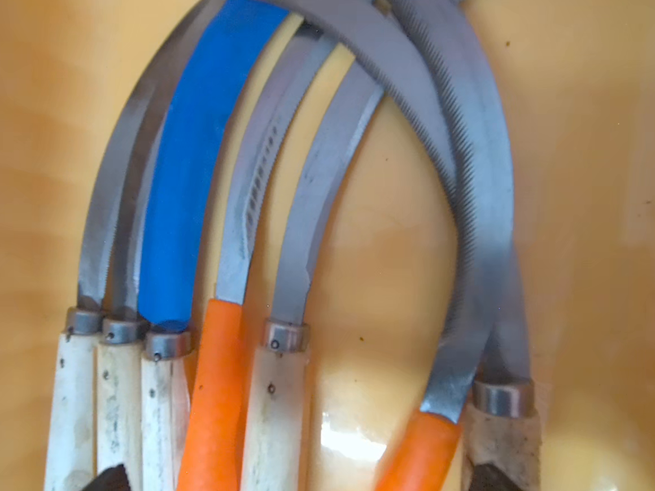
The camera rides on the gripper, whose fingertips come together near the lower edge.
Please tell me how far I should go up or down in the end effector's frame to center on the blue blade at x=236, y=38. For the arm to point straight at the blue blade at x=236, y=38, its up/down shift in the tool frame is 9.7 cm up.
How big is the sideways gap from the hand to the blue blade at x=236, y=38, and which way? Roughly 2.6 cm to the left for the blue blade at x=236, y=38.
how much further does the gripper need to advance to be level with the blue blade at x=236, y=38 Something like 9.4 cm.
